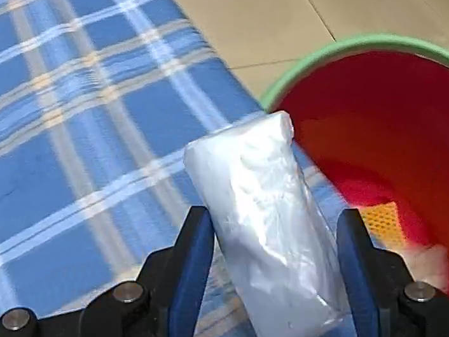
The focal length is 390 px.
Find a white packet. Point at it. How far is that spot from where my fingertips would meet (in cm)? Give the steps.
Where the fingertips would meet: at (278, 220), depth ≈ 13.1 cm
White packet: at (278, 249), depth ≈ 10.0 cm
Forward = object depth − fingertip depth = 10.0 − 13.1 = -3.1 cm
Right of the fingertips ≈ 0.0 cm
Down from the fingertips ≈ 0.0 cm
Straight-line distance = √(forward² + right² + down²) = √((-3.1)² + 0.0² + 0.0²) = 3.1 cm
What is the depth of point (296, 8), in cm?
125.0
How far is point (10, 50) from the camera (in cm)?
24.2
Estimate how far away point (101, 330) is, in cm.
6.1
